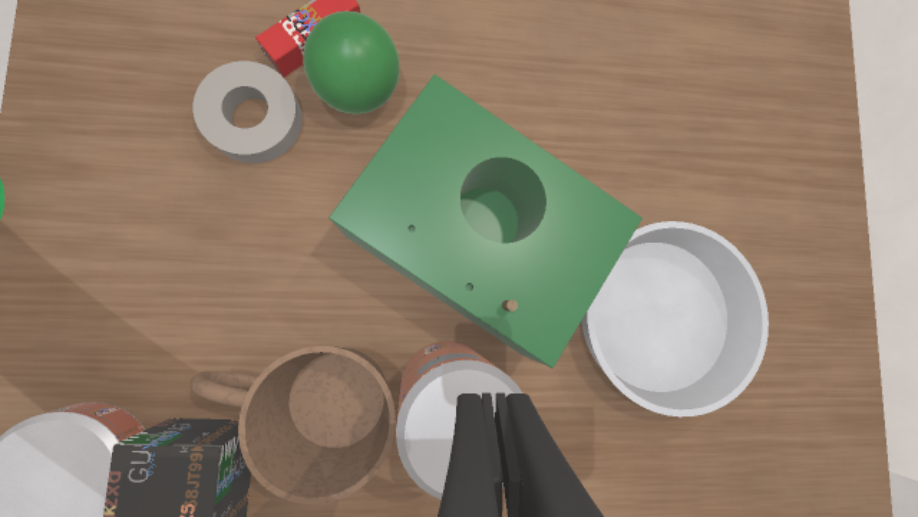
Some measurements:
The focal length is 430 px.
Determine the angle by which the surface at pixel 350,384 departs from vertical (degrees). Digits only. 90
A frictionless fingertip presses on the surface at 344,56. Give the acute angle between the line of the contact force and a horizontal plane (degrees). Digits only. 68
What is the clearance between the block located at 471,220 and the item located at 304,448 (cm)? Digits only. 5.6
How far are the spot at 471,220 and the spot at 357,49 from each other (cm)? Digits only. 14.2
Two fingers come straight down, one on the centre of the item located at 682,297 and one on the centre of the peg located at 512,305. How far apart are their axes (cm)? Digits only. 14.0
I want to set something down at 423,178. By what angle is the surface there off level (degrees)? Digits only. 0
